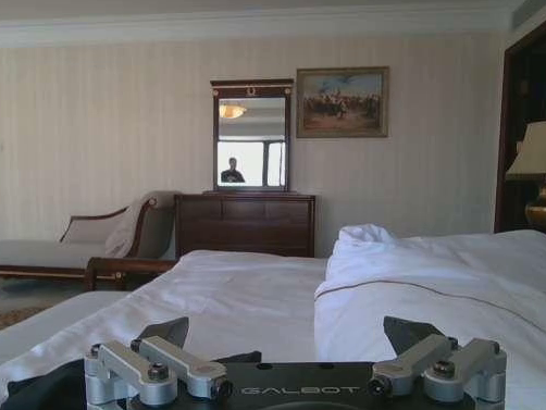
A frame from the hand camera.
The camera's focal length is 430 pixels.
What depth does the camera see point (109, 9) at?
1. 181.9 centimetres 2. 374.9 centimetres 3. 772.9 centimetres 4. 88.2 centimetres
2
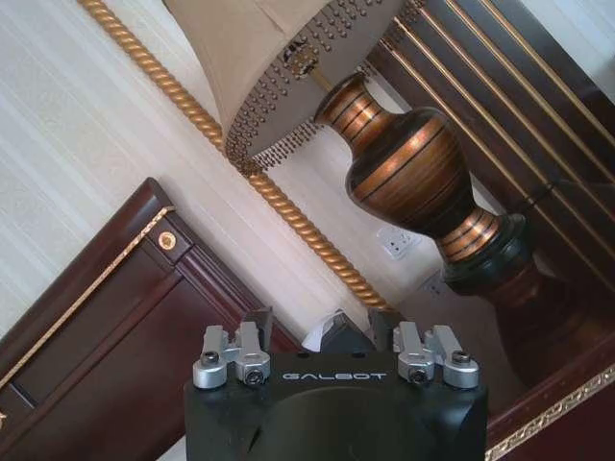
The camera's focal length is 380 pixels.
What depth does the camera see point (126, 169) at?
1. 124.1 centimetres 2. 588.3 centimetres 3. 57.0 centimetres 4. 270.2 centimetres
1
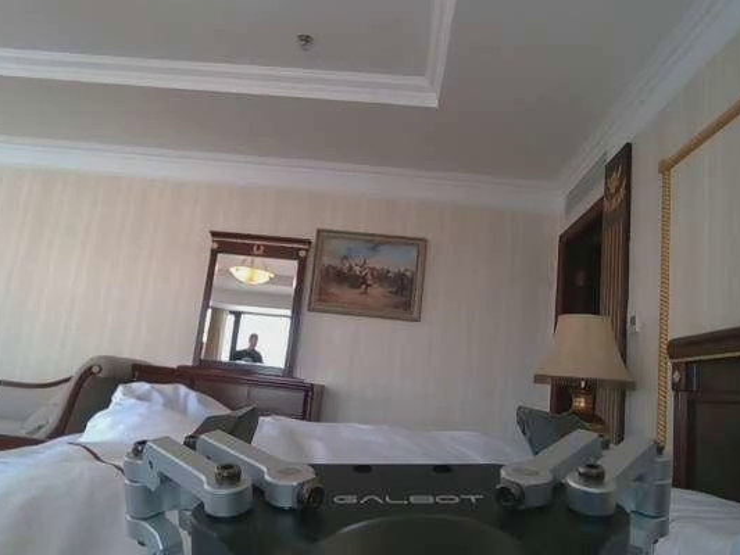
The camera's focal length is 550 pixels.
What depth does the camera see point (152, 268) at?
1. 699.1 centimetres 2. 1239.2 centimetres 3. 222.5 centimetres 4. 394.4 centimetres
4
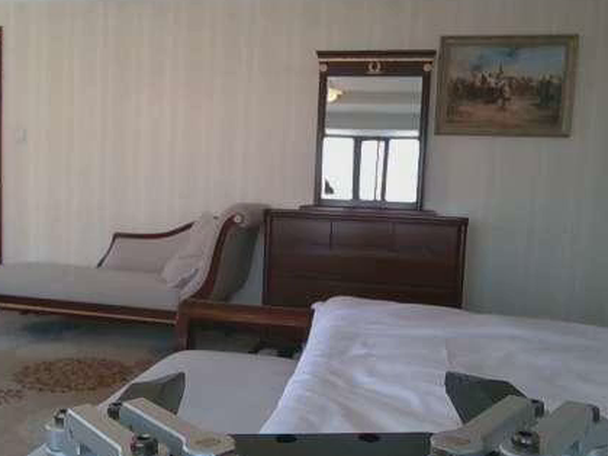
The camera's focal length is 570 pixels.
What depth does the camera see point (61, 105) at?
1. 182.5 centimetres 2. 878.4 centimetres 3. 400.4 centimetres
3
